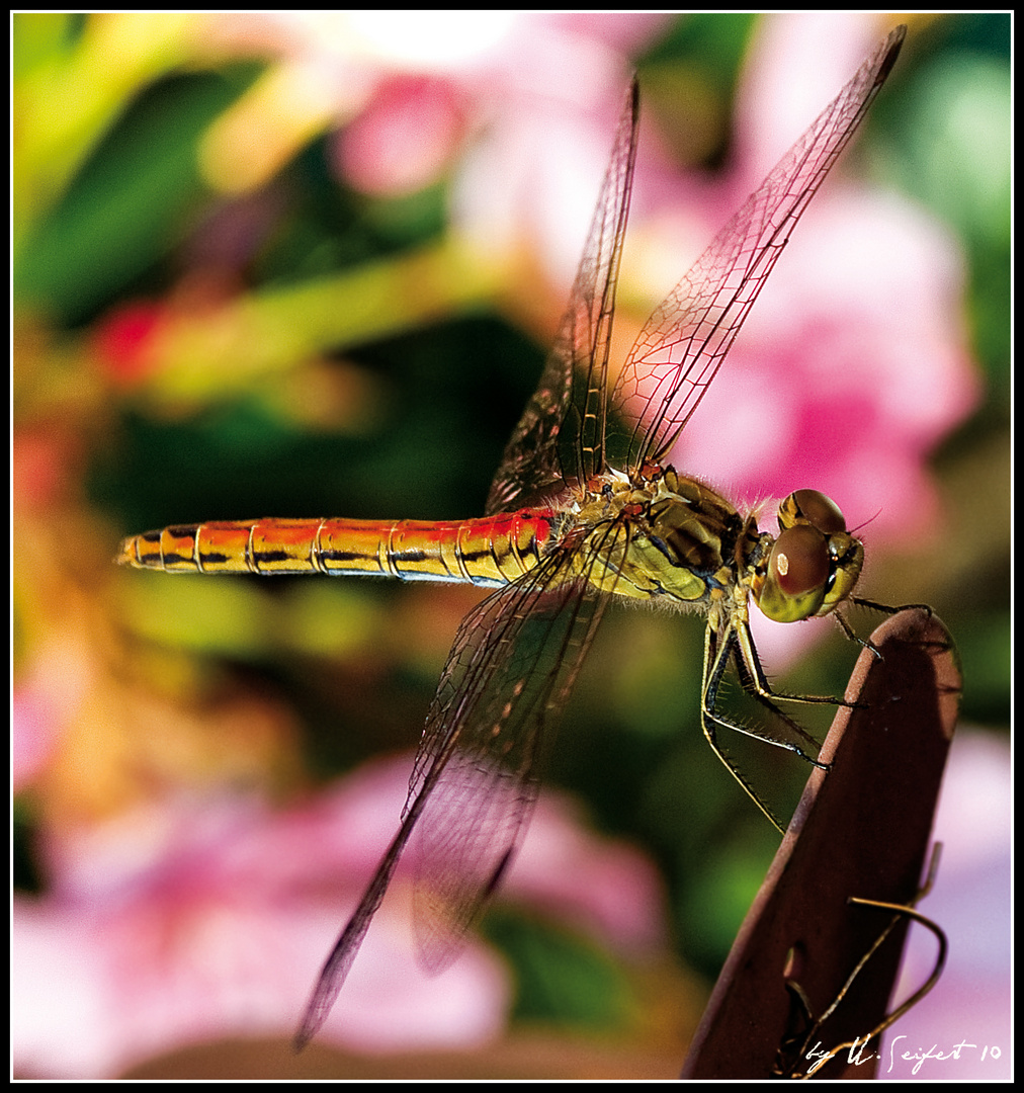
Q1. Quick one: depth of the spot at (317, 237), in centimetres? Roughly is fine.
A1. 10 cm

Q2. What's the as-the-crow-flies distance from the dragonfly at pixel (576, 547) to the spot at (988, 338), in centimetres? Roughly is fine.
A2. 4 cm

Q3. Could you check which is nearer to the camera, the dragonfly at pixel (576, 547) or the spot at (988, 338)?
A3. the dragonfly at pixel (576, 547)

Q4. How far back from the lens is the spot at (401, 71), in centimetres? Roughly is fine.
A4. 10 cm

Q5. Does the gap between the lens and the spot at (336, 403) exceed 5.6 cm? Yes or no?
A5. yes

